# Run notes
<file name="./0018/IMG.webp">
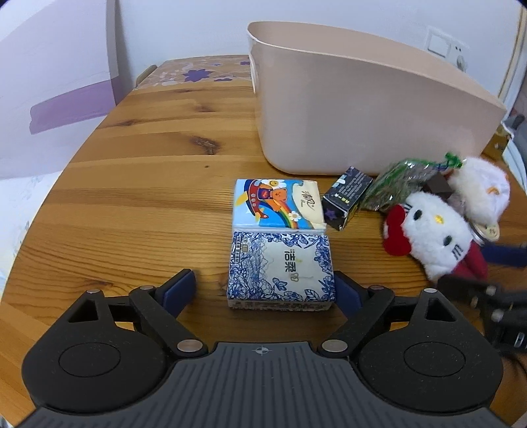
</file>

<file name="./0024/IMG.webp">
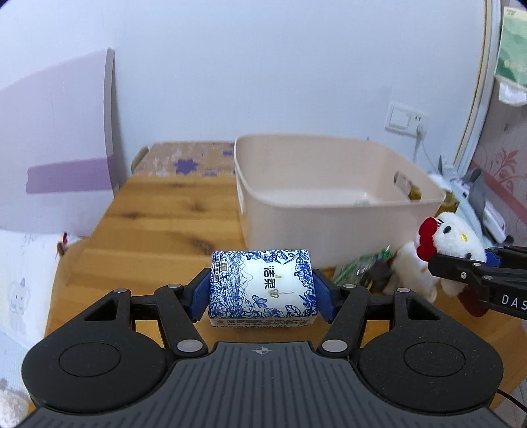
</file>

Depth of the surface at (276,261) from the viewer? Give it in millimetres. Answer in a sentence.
It's roughly 145 millimeters from the lens.

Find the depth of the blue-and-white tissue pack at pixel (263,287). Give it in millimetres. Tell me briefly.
134 millimeters or so.

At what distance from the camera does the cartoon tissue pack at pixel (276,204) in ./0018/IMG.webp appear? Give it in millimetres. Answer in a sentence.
I'd estimate 175 millimeters.

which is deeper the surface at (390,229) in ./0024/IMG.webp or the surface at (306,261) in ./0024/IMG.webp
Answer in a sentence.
The surface at (390,229) in ./0024/IMG.webp lies farther out.

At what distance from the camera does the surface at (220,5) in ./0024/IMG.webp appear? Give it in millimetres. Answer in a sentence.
That's 431 millimeters.

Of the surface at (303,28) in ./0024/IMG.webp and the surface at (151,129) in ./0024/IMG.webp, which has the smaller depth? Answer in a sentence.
The surface at (303,28) in ./0024/IMG.webp is in front.

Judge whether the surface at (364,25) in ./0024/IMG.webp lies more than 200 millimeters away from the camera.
Yes

